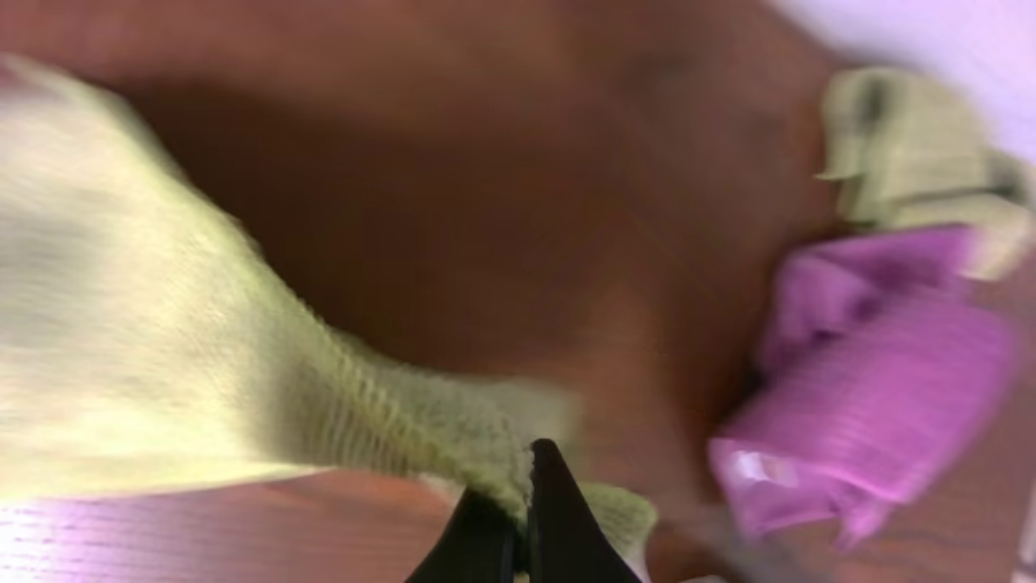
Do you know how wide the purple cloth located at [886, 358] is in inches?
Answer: ~5.6 inches
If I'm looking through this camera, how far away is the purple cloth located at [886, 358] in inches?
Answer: ~11.4 inches
